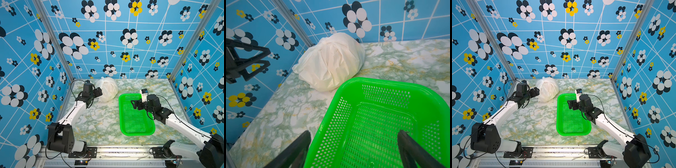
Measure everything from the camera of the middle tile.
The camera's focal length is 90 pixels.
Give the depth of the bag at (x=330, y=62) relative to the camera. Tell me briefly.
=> Estimated at 0.362m.
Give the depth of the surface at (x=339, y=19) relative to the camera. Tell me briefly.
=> Estimated at 0.525m.
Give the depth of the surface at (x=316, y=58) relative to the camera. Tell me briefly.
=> Estimated at 0.377m.
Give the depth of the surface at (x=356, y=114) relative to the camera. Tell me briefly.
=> Estimated at 0.325m.
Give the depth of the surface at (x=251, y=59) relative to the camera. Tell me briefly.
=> Estimated at 0.267m.
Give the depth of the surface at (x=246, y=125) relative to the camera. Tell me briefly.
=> Estimated at 0.641m.
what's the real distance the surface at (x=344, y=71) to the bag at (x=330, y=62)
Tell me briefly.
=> Approximately 0.059m.
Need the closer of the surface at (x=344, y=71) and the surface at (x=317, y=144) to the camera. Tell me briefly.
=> The surface at (x=317, y=144) is the nearer one.
